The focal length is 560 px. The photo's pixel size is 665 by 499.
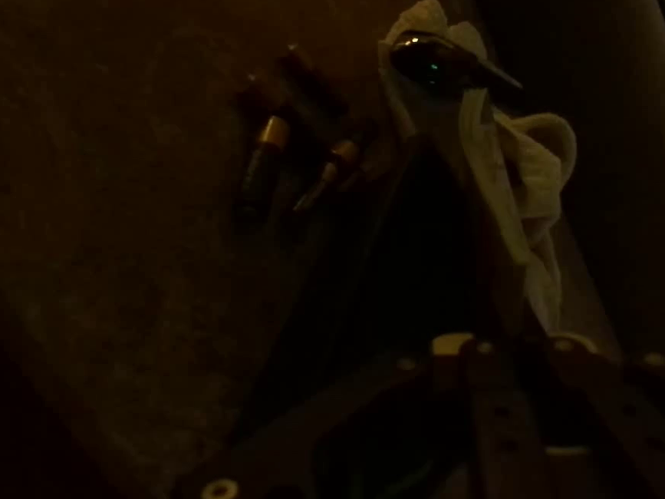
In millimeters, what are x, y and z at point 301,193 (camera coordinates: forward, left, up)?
(266, 14, 26)

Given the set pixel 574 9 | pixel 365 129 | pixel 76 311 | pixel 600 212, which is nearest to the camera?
pixel 76 311

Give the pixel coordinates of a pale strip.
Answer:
(492,179)

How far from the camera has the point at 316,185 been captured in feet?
0.866

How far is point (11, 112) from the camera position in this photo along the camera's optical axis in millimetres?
177

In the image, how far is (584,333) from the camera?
1.851 feet

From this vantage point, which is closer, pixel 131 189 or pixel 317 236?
pixel 131 189

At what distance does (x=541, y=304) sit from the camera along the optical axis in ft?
1.084

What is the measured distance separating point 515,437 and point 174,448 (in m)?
0.132

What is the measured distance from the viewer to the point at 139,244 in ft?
0.647

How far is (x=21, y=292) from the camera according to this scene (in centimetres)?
16.7

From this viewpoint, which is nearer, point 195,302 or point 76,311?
point 76,311

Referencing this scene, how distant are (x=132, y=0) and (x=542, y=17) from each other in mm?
463

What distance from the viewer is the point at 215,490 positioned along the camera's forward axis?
0.289 ft

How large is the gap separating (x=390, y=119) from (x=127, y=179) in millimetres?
195

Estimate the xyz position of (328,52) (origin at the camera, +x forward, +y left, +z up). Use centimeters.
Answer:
(31.9, 0.2, 11.1)

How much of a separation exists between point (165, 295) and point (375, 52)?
0.770 ft

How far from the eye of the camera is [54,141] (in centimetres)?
18.5
